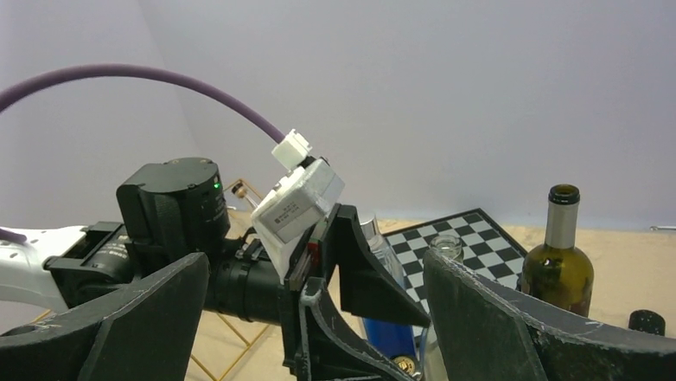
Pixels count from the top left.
The forward distance from the fingertips along the approach axis to the olive-green bottle located at (558, 277) is 15.5 cm.
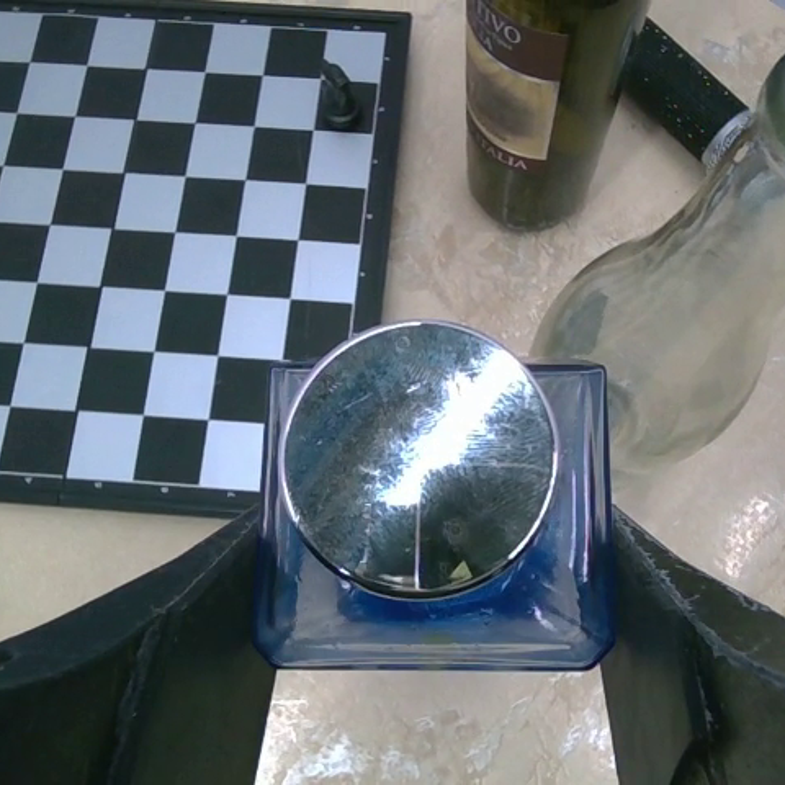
The forward distance from the fingertips along the approach axis to the racked wine bottle located at (545, 44) is 19.8 cm.
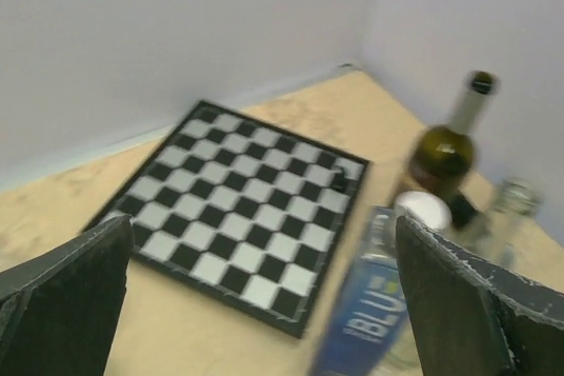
The forward distance from the fingertips along the approach axis to the racked wine bottle located at (443, 155) is 25.9 cm.
